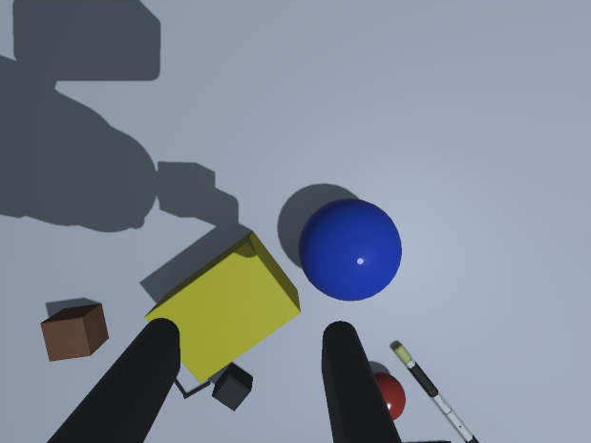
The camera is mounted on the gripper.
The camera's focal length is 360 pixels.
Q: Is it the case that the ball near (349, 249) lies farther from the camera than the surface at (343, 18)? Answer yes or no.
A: no
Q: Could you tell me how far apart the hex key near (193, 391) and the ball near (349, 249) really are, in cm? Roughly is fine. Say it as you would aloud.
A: eighteen centimetres
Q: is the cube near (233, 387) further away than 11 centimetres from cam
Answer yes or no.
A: yes
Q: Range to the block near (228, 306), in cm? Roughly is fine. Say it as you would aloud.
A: twenty-two centimetres
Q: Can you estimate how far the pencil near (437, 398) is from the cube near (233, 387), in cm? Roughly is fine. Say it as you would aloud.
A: sixteen centimetres
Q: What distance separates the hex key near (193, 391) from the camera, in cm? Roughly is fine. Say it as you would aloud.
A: twenty-eight centimetres
